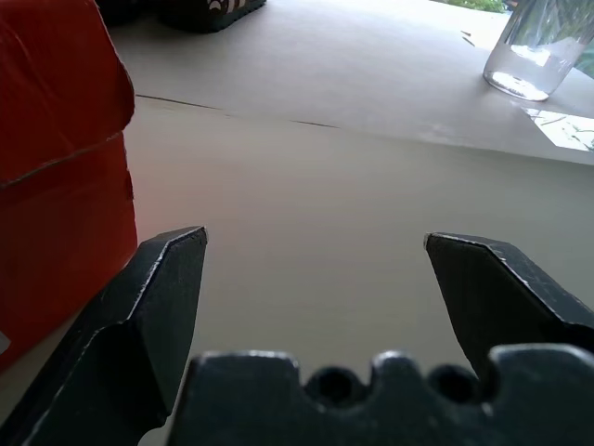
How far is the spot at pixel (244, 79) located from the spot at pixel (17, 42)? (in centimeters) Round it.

23 centimeters

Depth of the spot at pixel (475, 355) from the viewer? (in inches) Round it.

3 inches

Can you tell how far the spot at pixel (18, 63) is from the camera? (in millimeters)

82 millimeters

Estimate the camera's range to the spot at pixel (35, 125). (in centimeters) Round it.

9 centimeters

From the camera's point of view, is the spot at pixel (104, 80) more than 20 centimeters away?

no

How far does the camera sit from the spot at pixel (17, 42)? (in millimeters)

80 millimeters

